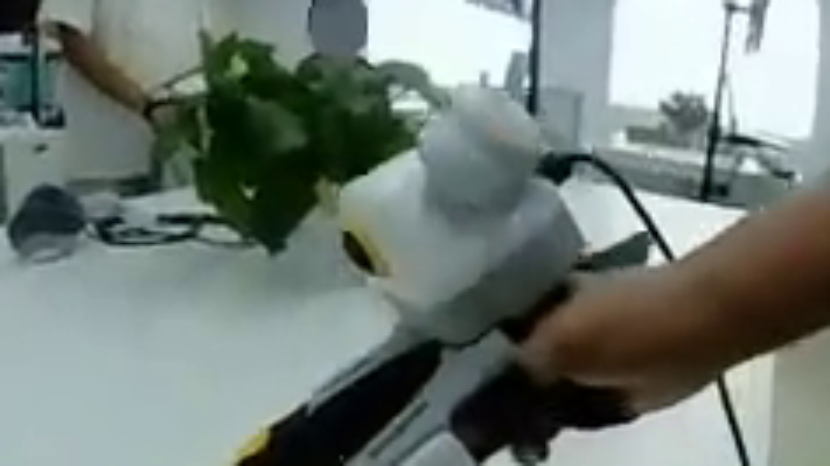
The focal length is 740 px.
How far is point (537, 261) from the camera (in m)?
0.244
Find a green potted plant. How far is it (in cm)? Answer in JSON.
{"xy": [267, 134], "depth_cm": 79.5}
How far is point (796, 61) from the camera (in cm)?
433.4
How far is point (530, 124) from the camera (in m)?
0.241
